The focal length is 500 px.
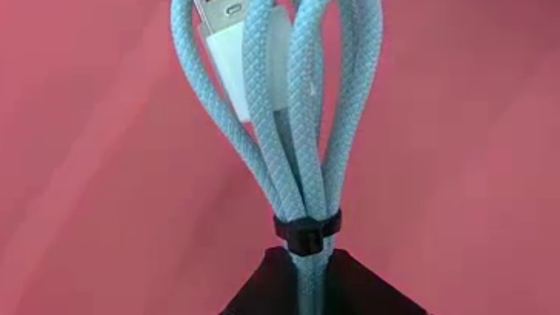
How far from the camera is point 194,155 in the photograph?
134 mm

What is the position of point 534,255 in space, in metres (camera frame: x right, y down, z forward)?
(0.069, 0.027, 0.138)

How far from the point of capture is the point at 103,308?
13.3cm

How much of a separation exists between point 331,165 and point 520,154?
6.9 cm

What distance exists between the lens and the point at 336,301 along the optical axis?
0.270ft

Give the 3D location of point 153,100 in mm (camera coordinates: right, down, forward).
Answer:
(-34, -15, 133)

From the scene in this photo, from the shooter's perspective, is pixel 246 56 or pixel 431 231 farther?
pixel 431 231

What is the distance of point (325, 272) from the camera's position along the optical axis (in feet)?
0.302

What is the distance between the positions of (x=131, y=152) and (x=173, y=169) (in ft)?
0.040

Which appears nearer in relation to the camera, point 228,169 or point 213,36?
point 213,36

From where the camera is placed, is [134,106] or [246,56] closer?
[246,56]

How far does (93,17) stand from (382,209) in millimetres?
93

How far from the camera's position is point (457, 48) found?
13.8cm

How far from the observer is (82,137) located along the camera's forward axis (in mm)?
132

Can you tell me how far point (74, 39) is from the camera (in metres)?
0.132

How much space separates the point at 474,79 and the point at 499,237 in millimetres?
43

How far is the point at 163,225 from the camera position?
0.440ft
